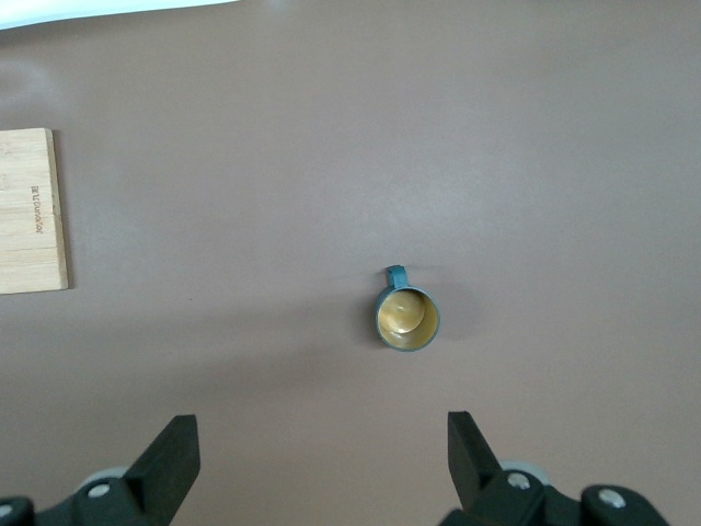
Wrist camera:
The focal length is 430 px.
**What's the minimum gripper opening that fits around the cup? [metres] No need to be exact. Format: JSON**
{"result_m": 0.09}

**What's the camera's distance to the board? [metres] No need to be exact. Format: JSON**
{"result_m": 0.62}

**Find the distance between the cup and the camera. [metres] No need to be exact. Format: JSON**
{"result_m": 0.62}

